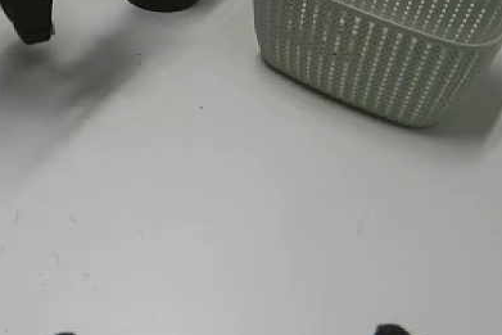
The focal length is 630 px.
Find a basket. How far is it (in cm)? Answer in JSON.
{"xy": [388, 34], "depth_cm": 45.4}
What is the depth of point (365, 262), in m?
0.427
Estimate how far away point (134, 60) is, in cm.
54.9
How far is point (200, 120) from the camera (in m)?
0.508
